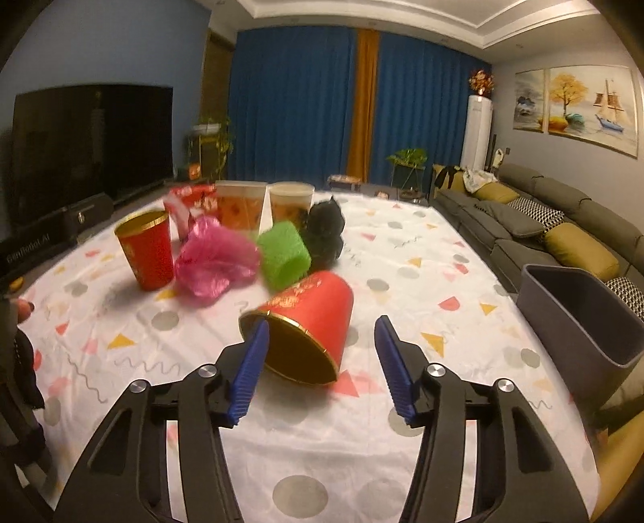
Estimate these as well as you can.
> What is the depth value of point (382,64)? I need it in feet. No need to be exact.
It's 8 ft away.
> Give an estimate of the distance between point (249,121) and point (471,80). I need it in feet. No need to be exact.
About 10 ft apart.
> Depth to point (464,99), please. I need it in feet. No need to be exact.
It's about 8 ft away.
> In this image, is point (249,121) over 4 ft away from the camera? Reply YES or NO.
YES
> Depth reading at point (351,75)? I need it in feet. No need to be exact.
Its depth is about 8 ft.
